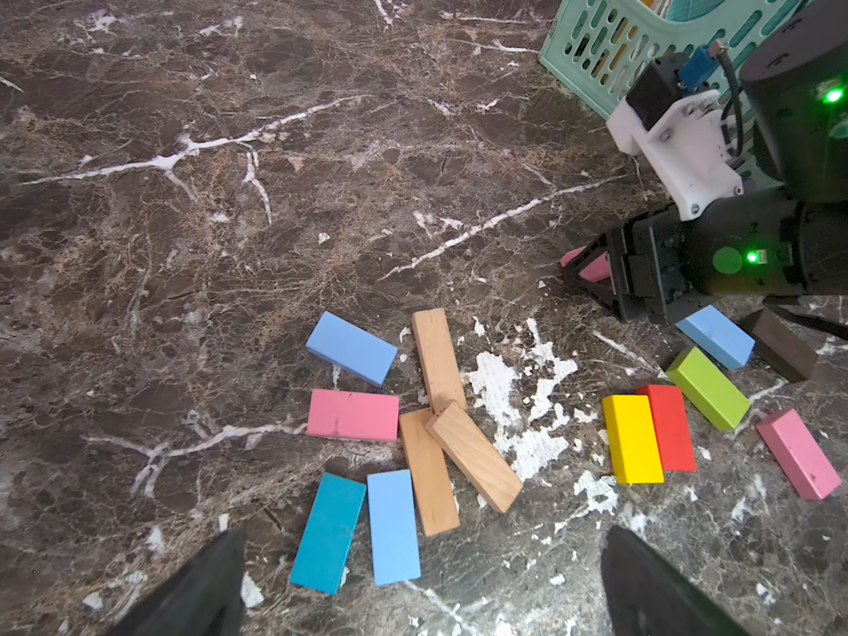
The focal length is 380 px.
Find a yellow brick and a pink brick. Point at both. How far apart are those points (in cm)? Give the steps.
Yellow brick: pixel (630, 424), depth ≈ 28.4 cm
Pink brick: pixel (794, 447), depth ≈ 30.0 cm
Offset across the image ≈ 14.2 cm
Depth offset = 30.0 - 28.4 = 1.6 cm
Straight-line distance = sqrt(offset across the image^2 + depth offset^2) = sqrt(14.2^2 + 1.6^2) = 14.3 cm
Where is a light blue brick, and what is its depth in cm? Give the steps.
Pixel: (338, 342)
Edge pixels: (314, 329), (389, 368)
Apparent span = sqrt((389 - 314)^2 + (368 - 329)^2) = 85 px
Actual span ≈ 6.1 cm
Depth = focal length * actual span / apparent span = 380 * 6.1 / 85 = 27.3 cm
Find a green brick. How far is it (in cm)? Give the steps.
Pixel: (693, 372)
Edge pixels: (694, 404), (724, 375)
Apparent span = sqrt((724 - 694)^2 + (404 - 375)^2) = 42 px
Actual span ≈ 3.5 cm
Depth = focal length * actual span / apparent span = 380 * 3.5 / 42 = 31.7 cm
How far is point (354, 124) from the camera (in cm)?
35.4
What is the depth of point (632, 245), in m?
0.24
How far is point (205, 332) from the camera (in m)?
0.28
